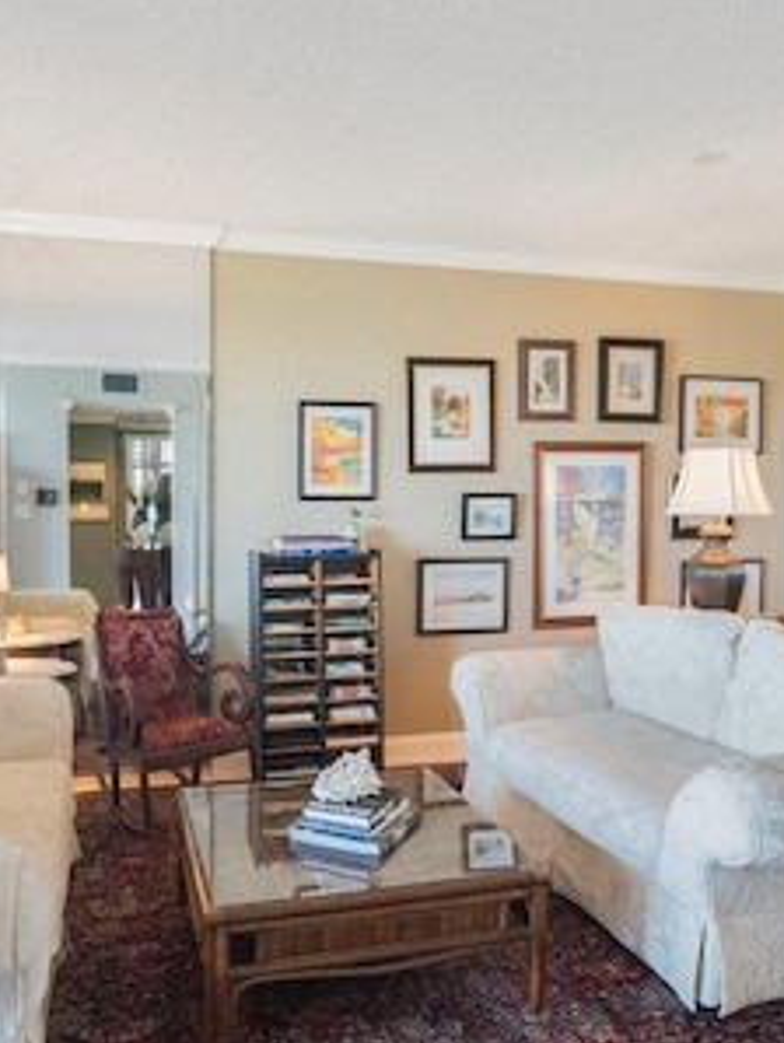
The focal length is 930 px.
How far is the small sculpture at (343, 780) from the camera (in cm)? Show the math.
Endpoints: (312, 784), (385, 784)
Physical size ≈ 20.3 cm
Apparent size = 385 - 312 = 73 px
Distance = focal length * physical size / apparent size = 930 * 20.3 / 73 = 258.6 cm
